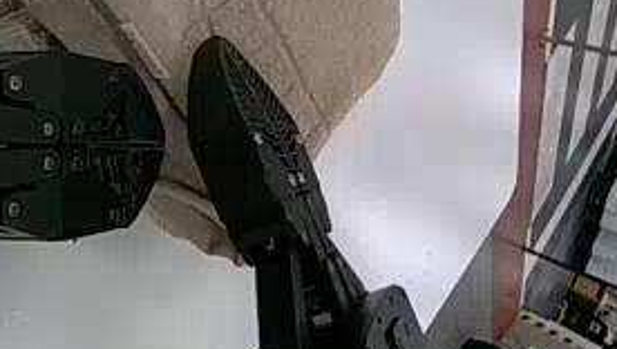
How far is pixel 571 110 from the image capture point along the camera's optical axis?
15.098 feet

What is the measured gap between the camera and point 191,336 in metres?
0.334

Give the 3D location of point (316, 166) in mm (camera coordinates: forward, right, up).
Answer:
(369, 6, 6)

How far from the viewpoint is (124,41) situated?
18.8 cm

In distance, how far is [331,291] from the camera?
0.191m

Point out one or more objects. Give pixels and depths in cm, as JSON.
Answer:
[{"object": "small pale label", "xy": [146, 50], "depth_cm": 19.4}]

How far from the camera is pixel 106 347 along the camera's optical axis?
0.282 meters

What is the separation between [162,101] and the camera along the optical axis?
20.8 centimetres

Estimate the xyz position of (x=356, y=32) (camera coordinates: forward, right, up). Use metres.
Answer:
(0.301, 0.031, 0.090)

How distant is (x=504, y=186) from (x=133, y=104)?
716mm

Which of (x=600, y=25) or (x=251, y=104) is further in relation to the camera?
(x=600, y=25)

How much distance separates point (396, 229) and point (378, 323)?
1.132ft

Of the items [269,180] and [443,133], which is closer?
[269,180]

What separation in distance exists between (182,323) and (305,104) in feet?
0.539

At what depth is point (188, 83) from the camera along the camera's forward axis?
0.202 m

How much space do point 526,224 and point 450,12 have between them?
4913 millimetres

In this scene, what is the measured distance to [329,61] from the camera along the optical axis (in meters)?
0.290

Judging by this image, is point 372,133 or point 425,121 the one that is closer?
point 372,133
